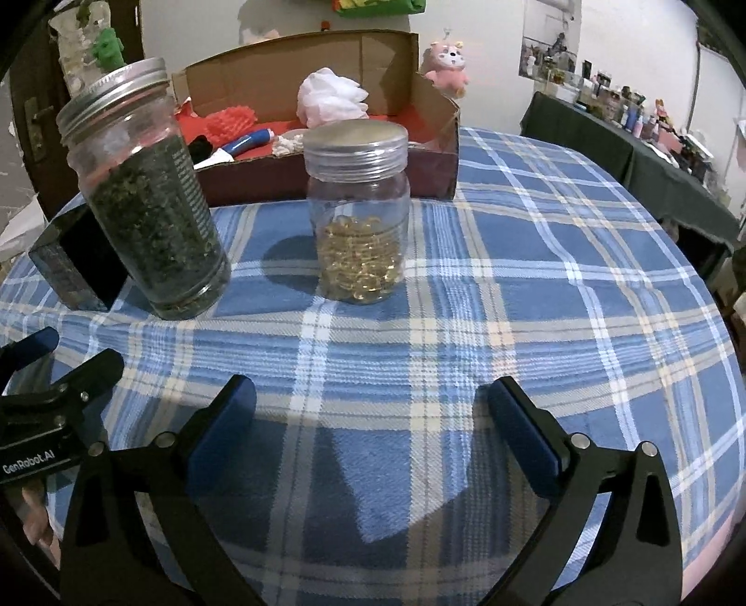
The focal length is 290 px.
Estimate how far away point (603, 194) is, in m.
0.227
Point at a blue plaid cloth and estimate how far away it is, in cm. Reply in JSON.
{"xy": [374, 482], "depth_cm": 8.5}
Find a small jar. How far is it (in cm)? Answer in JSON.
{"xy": [355, 161], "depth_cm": 8.9}
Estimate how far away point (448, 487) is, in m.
0.083
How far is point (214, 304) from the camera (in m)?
0.140
